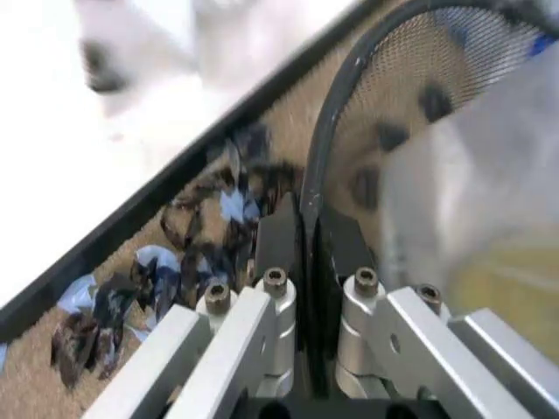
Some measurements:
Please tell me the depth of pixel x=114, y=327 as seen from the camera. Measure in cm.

Looks like 36.0 centimeters.

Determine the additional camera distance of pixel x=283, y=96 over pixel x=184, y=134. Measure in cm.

By about 11.0 centimeters.

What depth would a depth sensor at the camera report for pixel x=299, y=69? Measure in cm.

49.0 centimeters, roughly.

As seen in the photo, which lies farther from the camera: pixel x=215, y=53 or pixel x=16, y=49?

It's pixel x=215, y=53.

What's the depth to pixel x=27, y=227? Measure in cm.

That's 29.0 centimeters.

